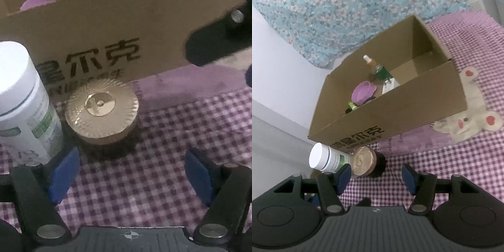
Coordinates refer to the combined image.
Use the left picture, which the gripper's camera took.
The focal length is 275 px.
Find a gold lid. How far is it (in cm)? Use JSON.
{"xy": [102, 117], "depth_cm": 20.9}
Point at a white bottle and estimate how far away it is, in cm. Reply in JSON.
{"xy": [11, 99], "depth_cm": 15.3}
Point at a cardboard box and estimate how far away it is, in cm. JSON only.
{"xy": [95, 30], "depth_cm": 22.4}
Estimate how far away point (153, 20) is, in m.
0.235
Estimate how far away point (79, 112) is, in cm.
21.3
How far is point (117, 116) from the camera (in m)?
0.209
